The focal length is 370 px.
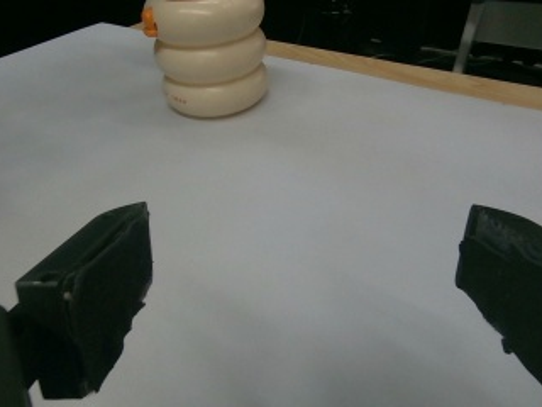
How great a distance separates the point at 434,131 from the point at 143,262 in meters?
0.286

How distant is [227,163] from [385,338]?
171 millimetres

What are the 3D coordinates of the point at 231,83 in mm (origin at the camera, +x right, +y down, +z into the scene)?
(-35, -104, 321)

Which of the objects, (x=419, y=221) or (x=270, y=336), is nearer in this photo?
(x=270, y=336)

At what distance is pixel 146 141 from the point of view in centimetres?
31.8

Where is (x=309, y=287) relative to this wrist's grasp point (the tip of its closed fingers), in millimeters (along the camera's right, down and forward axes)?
(13, 39, 86)

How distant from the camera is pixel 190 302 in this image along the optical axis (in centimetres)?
19.6

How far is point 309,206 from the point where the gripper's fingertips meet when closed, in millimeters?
135

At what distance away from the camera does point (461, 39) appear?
4.742 feet

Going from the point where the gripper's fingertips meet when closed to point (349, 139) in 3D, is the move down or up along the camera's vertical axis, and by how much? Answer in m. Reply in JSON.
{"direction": "up", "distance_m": 0.059}

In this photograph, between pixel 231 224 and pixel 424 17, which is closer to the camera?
pixel 231 224

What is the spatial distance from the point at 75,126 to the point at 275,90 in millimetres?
197

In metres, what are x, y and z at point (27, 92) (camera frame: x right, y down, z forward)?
(-0.276, -0.126, 0.411)

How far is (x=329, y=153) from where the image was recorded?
290mm

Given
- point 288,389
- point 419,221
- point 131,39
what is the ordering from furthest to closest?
point 131,39
point 419,221
point 288,389

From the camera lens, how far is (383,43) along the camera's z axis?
74.62 inches

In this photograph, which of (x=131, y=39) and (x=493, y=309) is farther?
(x=131, y=39)

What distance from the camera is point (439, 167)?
0.271 m

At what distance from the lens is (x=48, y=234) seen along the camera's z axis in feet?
0.785

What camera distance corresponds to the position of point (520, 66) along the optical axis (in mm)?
1793

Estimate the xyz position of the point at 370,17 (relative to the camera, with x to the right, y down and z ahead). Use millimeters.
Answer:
(507, -952, 1885)

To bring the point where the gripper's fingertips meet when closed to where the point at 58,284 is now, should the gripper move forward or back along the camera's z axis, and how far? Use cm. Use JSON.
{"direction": "back", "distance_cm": 5.5}

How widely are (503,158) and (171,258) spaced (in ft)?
0.809

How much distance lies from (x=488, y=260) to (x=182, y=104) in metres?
0.300

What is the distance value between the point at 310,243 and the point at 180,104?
19.2 cm

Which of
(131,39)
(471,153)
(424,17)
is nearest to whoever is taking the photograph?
(471,153)

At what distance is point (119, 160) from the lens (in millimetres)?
300
